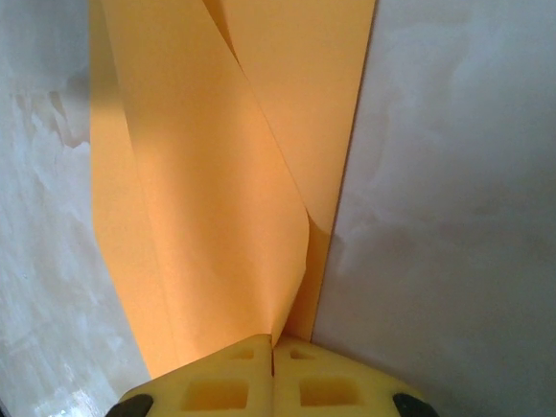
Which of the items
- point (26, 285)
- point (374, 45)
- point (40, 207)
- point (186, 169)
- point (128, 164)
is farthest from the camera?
point (26, 285)

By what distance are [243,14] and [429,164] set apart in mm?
49

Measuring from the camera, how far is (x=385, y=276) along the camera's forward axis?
0.07m

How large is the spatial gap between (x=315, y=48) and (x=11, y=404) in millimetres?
381

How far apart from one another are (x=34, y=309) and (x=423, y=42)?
0.24 metres

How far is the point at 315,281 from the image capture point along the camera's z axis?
0.08 m

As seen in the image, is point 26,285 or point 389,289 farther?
point 26,285

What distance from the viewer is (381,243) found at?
0.07m

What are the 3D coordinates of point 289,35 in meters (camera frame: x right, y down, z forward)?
(0.002, -0.033, 0.073)

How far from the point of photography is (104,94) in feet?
0.39

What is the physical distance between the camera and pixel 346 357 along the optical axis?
3.18 inches

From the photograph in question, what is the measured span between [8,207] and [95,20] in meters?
0.14

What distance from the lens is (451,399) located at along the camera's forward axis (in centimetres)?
6.8

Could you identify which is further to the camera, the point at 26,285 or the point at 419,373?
the point at 26,285

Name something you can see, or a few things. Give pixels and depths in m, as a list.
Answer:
- paper (213,170): 0.087 m

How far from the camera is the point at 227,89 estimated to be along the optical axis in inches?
3.21

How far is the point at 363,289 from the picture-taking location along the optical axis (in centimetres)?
7.5

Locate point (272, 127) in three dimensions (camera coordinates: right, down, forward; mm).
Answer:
(-1, -17, 79)
